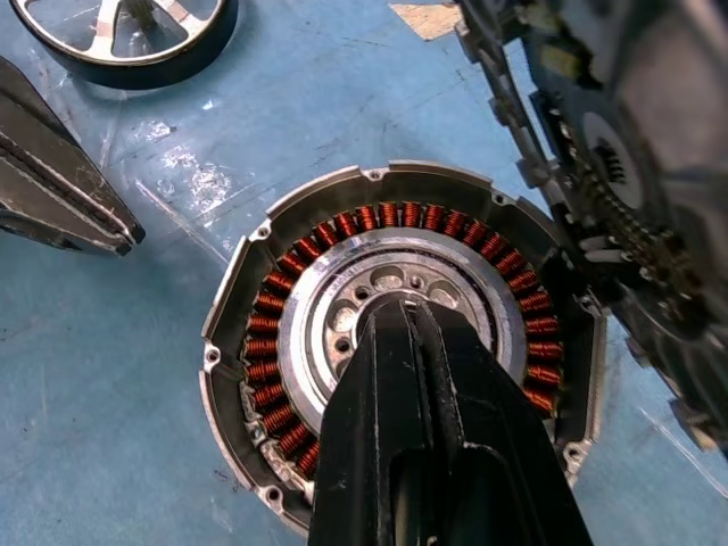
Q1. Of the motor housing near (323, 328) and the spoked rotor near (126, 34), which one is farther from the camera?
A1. The spoked rotor.

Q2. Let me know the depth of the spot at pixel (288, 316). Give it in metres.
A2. 0.117 m.

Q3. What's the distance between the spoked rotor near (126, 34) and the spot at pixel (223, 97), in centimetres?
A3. 6.1 cm.

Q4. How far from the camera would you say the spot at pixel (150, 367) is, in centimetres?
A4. 13.4 cm.

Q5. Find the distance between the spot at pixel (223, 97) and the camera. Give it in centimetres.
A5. 17.7 cm.

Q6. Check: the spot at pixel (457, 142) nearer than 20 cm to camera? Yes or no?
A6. Yes.

